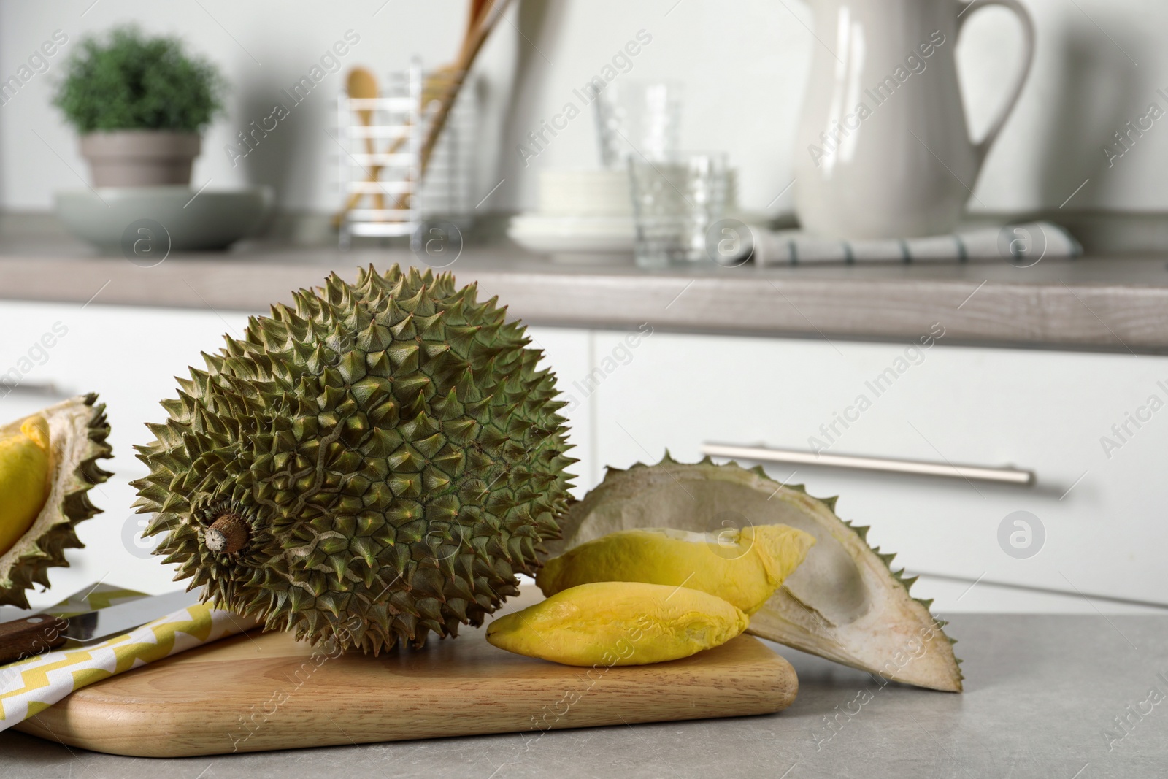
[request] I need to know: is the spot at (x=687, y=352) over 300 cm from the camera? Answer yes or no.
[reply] no
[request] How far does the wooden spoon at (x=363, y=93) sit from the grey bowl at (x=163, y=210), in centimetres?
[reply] 23.7 cm
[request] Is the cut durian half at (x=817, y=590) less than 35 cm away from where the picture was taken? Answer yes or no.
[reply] no
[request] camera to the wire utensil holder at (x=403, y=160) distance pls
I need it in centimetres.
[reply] 162.1 cm
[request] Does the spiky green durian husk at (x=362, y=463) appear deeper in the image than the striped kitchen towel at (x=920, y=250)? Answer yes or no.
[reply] no
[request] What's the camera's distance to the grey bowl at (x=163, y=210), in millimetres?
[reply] 1539 mm
